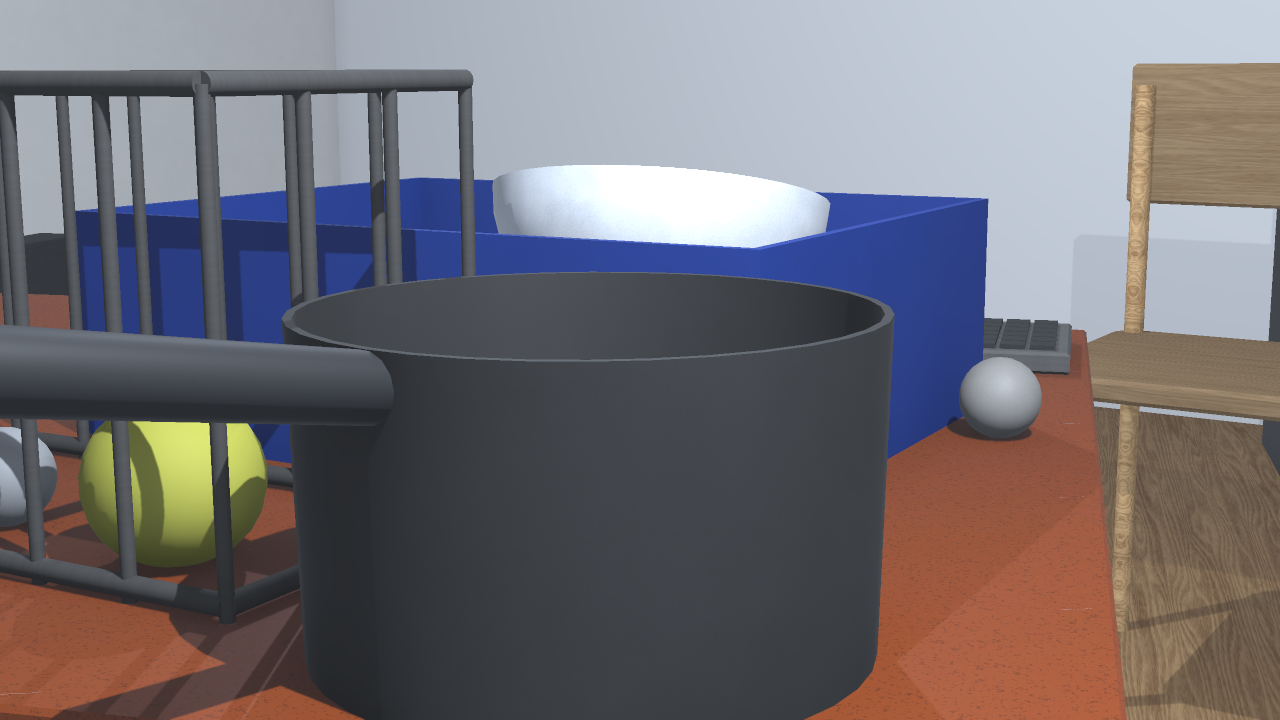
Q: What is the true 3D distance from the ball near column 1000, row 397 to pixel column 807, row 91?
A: Around 370.9 centimeters, point to point.
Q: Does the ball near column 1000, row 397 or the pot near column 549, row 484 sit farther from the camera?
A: The ball is farther.
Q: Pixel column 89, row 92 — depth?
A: That's 57.4 centimeters.
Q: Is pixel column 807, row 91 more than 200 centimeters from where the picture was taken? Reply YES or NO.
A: YES
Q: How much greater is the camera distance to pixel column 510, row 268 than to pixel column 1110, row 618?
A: Around 15.0 centimeters, I think.
